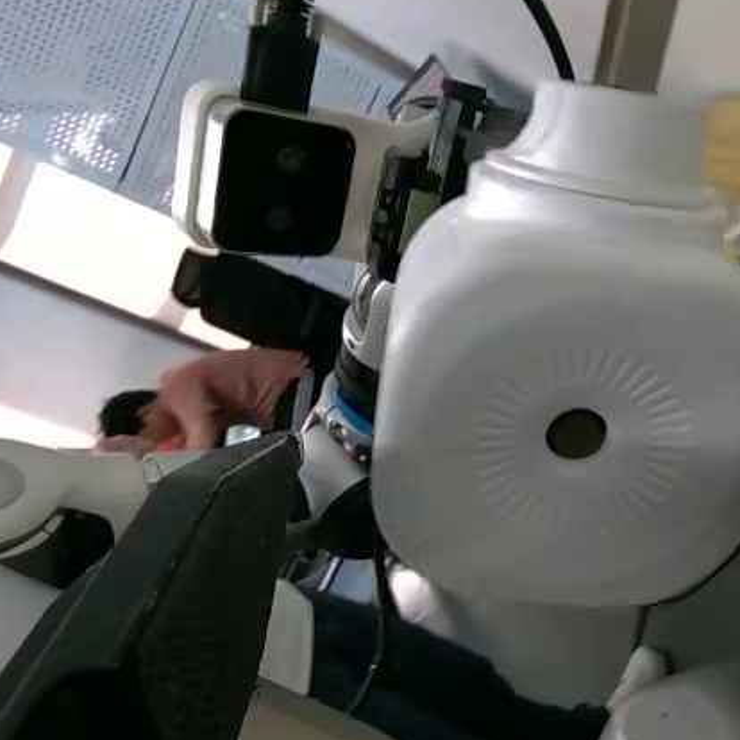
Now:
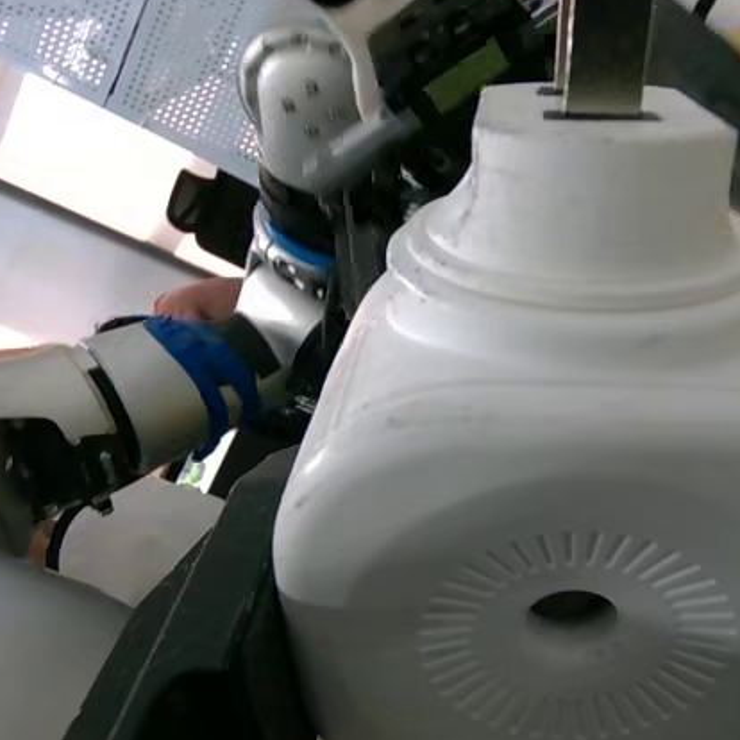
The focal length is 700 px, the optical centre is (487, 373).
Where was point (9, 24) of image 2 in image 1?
[28, 120]
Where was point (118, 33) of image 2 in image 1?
[130, 124]
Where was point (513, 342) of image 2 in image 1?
moved
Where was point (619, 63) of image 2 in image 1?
on the gripper
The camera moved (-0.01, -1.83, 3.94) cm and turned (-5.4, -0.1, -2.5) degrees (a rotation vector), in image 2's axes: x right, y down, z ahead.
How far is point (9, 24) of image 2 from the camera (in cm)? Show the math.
Same point in image 1: (28, 120)
Lens distortion: too large to triangulate
Estimated depth ≈ 108.4 cm
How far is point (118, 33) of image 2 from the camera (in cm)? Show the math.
Same point in image 1: (130, 124)
Lens distortion: too large to triangulate
Estimated depth ≈ 110.7 cm
